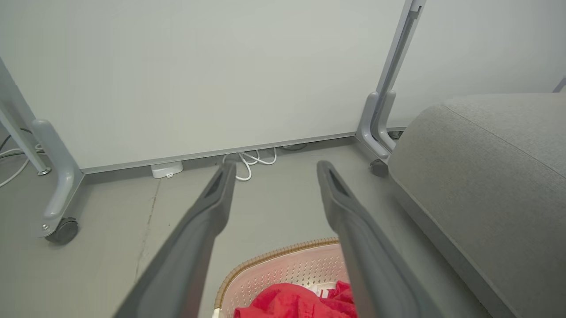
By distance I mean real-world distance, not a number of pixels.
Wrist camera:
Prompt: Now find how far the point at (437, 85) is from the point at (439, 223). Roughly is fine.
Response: around 0.60 m

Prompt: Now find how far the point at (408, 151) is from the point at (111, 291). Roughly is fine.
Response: around 0.75 m

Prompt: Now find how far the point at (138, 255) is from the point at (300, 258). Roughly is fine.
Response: around 0.39 m

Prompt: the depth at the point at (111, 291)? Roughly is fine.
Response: around 0.43 m

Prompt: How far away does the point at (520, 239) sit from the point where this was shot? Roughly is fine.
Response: around 0.32 m

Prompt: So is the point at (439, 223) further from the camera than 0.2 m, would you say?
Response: yes

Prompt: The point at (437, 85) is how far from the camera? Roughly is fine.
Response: around 0.82 m

